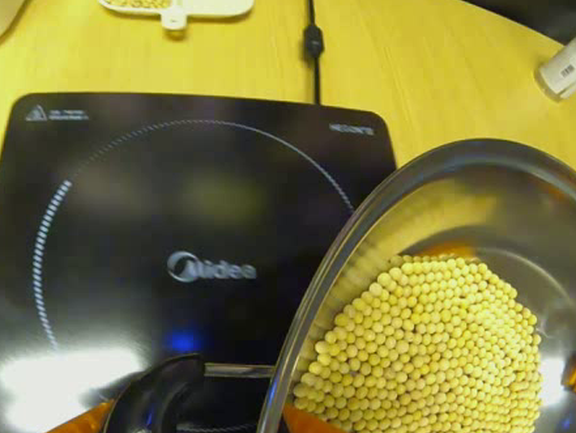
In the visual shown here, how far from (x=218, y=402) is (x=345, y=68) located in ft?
0.86

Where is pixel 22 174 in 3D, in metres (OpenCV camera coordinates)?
(-0.142, -0.028, 0.192)

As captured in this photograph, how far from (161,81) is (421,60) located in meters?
0.22

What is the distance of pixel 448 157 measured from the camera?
0.16 metres

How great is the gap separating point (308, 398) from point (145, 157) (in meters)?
0.16

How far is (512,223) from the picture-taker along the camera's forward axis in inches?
8.14

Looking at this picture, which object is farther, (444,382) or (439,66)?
(439,66)

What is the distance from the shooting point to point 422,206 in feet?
0.60

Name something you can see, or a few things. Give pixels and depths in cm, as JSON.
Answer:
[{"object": "induction cooktop", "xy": [167, 251], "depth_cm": 19.8}]

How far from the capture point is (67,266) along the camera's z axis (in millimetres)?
182

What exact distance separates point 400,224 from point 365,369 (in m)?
0.08

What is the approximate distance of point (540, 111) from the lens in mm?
364

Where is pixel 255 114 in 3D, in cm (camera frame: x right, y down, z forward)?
(-1.8, -7.0, 24.5)

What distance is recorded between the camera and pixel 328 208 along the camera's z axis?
23.1 centimetres

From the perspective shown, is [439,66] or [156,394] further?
[439,66]

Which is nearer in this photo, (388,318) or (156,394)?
(156,394)

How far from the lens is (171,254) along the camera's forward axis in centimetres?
19.8

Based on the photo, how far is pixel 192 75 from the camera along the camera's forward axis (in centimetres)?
25.7
